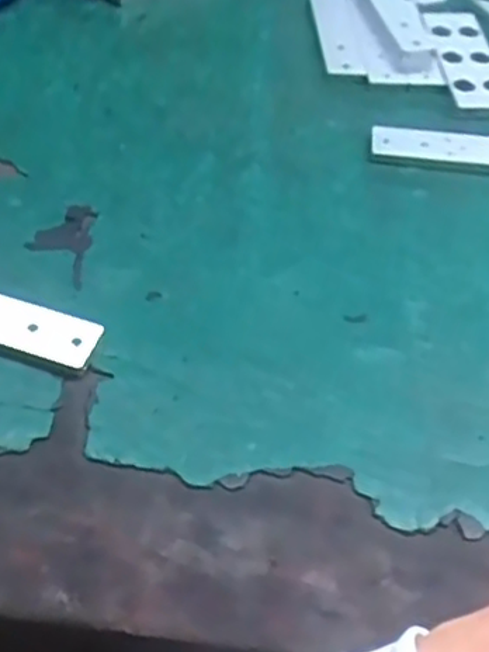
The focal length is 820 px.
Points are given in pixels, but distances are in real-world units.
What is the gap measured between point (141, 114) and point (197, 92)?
6.5 cm

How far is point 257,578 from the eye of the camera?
462 mm

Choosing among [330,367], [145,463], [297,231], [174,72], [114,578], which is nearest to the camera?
[114,578]

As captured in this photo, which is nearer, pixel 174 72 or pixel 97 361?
pixel 97 361

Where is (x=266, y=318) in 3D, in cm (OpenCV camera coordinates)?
(1.5, -0.6, 58.3)

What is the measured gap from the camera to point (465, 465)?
0.52 metres

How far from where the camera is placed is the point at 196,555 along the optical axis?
1.533 ft

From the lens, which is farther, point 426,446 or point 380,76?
point 380,76

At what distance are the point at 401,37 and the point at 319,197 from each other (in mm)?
240

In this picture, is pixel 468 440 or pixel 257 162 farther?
pixel 257 162

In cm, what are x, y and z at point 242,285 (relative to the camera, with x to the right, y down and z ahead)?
(-0.2, -3.0, 60.8)

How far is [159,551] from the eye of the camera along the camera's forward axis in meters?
0.47

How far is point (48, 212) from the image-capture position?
0.63 meters

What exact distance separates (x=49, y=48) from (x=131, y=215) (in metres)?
0.23

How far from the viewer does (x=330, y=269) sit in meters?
0.62

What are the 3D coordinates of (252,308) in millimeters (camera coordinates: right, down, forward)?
(5, -13, 591)

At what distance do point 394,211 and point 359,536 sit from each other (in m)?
0.28

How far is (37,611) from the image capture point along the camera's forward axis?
1.454ft

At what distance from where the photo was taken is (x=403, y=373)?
0.56 meters

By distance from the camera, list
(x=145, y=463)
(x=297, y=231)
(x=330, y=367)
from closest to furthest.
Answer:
(x=145, y=463)
(x=330, y=367)
(x=297, y=231)

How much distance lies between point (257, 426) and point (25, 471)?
0.474 feet

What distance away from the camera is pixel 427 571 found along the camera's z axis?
471mm

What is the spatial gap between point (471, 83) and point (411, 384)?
35.6 cm
